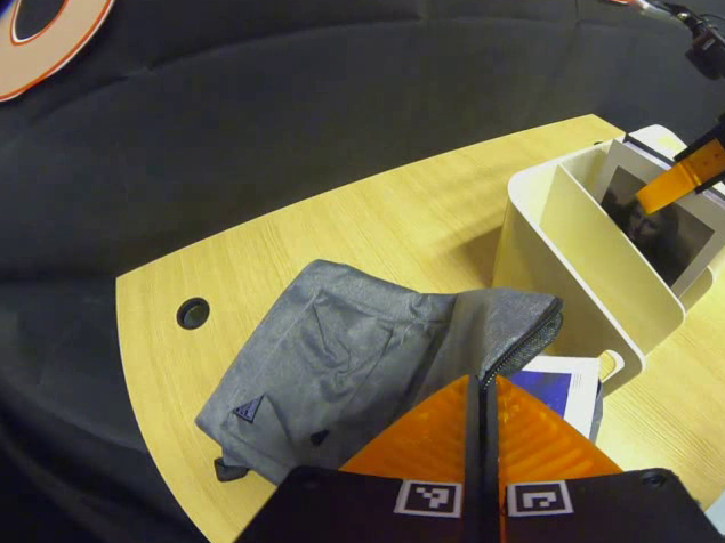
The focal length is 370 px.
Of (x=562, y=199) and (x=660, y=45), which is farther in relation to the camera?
(x=660, y=45)

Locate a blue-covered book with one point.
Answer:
[562, 388]

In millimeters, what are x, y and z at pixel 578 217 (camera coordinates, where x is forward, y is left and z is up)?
(361, -245, 69)

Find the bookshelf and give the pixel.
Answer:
(588, 276)

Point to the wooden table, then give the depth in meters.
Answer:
(385, 205), 0.582 meters

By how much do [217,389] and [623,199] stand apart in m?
0.531

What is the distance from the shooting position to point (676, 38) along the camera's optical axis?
50.4cm

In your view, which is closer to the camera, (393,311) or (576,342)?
(576,342)

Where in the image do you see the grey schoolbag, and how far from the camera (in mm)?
(338, 367), 402 mm

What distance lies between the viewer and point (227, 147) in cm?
44.6

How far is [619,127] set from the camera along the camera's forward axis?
2.676 ft

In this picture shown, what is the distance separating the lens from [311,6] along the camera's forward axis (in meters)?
0.304

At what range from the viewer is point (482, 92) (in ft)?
1.745

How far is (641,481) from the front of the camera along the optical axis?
2.13 inches

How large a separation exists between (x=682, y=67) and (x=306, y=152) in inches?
44.63

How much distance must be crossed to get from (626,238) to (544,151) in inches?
16.42

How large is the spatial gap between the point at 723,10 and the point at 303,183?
4.232 ft

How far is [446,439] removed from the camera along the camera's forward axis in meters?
0.102

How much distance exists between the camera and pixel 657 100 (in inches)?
28.95

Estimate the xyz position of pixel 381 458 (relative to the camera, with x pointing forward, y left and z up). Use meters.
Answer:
(0.096, -0.001, -0.062)
